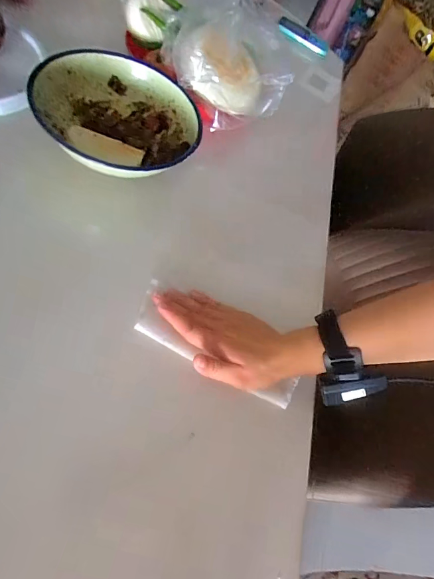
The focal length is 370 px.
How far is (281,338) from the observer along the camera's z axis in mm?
396

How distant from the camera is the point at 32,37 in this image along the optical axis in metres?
0.532

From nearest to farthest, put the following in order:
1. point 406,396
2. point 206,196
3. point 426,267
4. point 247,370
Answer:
point 247,370 < point 406,396 < point 426,267 < point 206,196

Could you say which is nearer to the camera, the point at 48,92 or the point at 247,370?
the point at 247,370

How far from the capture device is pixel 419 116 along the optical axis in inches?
33.61

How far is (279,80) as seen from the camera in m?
0.491

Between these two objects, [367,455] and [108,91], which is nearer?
[367,455]

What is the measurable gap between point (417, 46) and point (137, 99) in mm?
1454

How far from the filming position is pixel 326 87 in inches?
86.09

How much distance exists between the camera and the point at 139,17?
1.688 feet

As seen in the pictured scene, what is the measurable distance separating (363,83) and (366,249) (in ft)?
3.405

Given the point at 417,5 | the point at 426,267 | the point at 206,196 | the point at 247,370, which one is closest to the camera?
the point at 247,370

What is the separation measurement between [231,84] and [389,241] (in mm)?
329

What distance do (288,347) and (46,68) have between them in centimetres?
42.4

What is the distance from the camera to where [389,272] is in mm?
580

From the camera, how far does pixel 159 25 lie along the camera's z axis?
526 millimetres

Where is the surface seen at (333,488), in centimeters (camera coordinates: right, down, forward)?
(13.6, 23.3, 43.2)

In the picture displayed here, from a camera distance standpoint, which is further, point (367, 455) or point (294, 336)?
point (367, 455)

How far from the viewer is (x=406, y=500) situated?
40.6cm

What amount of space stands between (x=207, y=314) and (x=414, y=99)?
4.727ft

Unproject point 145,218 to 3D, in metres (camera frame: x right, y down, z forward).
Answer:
(-0.122, -0.122, 0.633)

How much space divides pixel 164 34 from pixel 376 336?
19.85 inches

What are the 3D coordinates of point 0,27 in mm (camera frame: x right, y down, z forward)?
(-266, -322, 454)
